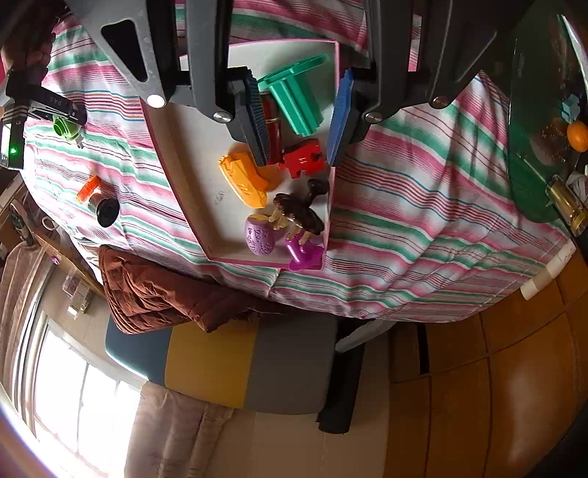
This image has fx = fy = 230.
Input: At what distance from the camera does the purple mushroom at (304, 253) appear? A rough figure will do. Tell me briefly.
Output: Depth: 31 cm.
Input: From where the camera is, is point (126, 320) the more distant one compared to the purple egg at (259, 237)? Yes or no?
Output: Yes.
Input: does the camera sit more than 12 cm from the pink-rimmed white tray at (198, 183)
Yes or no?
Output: Yes.
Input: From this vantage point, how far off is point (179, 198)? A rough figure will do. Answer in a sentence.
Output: Point (179, 198) sits about 26 cm away.
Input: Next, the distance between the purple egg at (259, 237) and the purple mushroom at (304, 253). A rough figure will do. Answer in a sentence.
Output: It's about 7 cm.
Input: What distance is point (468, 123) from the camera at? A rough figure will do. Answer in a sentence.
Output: Its depth is about 17 cm.
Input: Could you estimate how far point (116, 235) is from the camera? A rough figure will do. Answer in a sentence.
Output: It's 40 cm away.
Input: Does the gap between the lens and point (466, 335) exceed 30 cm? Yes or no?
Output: Yes.
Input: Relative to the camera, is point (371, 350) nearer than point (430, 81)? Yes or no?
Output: No.
